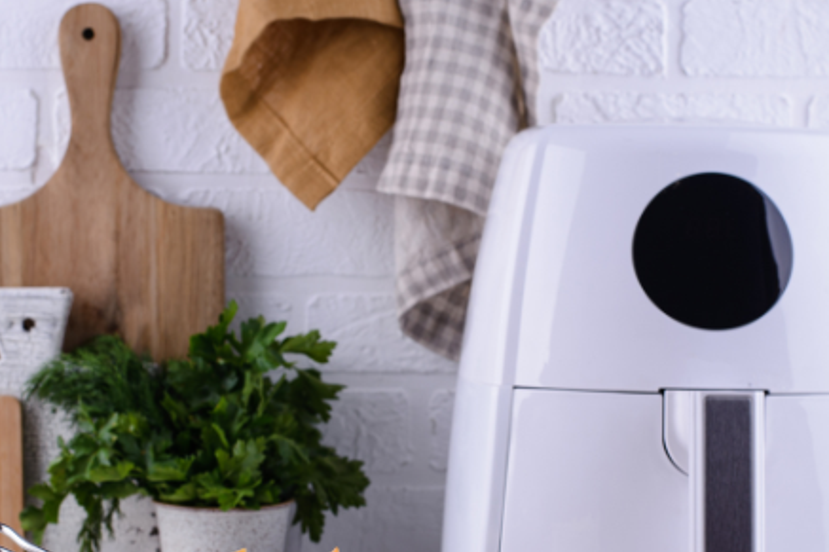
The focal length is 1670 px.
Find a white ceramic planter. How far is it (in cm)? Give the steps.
Pixel: (224, 532)
Edges: (158, 530), (287, 532)
Size in pixels = √((287 − 158)² + (532 − 530)²) = 129 px
Real size ≈ 7.8 cm
Depth = focal length × real size / size in pixels = 1670 × 7.8 / 129 = 101.0 cm
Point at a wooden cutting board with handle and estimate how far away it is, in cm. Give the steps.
Pixel: (95, 228)
Edges: (65, 16), (137, 349)
Size in pixels = √((137 − 65)² + (349 − 16)²) = 341 px
Real size ≈ 23.2 cm
Depth = focal length × real size / size in pixels = 1670 × 23.2 / 341 = 113.6 cm
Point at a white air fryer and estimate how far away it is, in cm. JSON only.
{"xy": [683, 420], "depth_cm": 91.7}
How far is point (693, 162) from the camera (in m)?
0.932
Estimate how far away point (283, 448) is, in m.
1.024
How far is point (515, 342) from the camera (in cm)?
94.9
